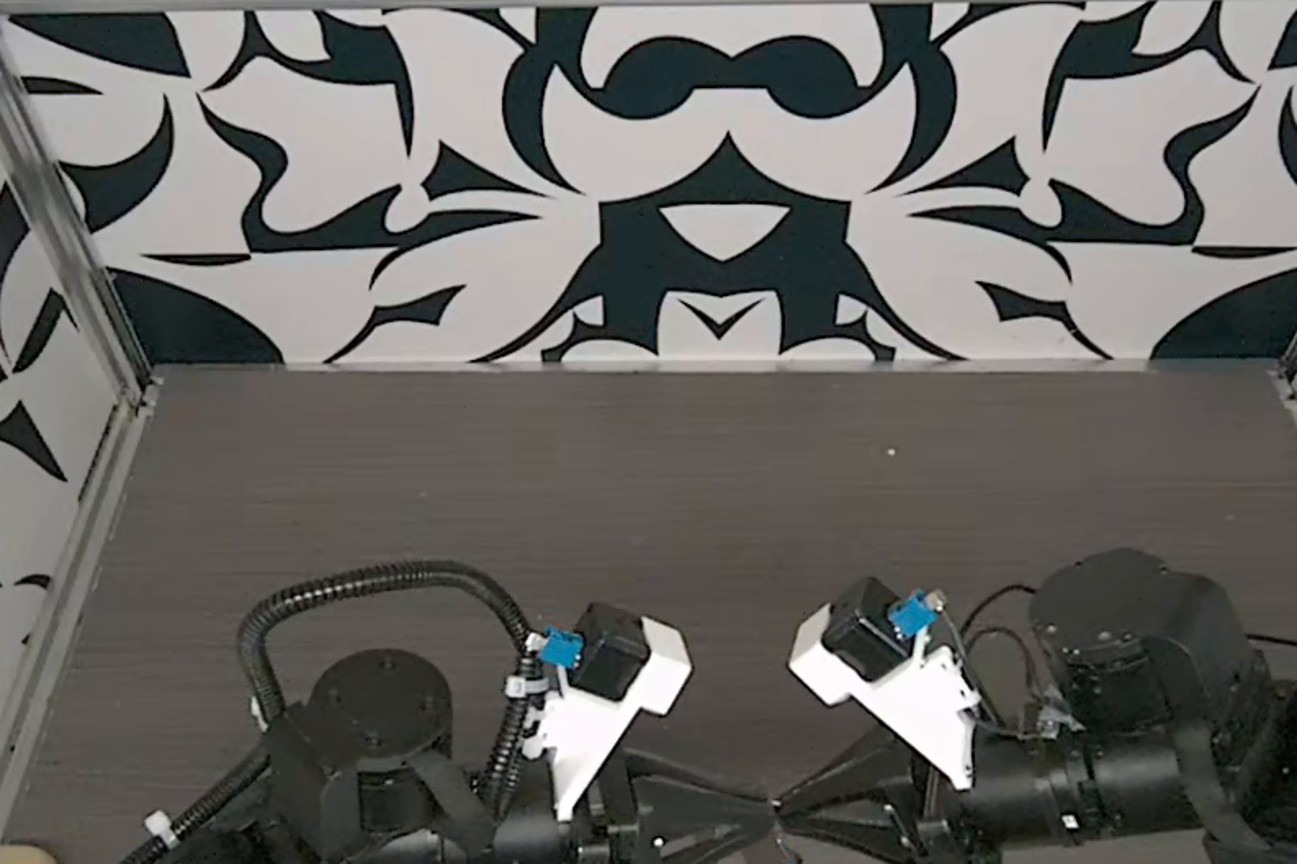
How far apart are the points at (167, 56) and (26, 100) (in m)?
0.130
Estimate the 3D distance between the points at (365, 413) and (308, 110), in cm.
30.2
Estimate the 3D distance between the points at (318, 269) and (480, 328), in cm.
16.3
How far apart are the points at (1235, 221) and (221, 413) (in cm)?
98.4
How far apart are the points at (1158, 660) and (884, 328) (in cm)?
82.9
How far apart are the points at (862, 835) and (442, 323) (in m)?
0.800
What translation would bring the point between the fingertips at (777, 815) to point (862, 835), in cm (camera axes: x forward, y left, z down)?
-1.9, -3.8, 0.4
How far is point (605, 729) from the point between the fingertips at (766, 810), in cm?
11.1
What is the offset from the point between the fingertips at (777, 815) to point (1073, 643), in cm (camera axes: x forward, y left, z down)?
-13.4, -9.9, -9.9
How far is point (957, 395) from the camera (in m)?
1.256
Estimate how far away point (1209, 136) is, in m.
1.082
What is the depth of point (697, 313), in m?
1.235
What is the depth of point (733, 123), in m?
1.072
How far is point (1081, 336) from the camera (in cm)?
125.8
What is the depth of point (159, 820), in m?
0.535
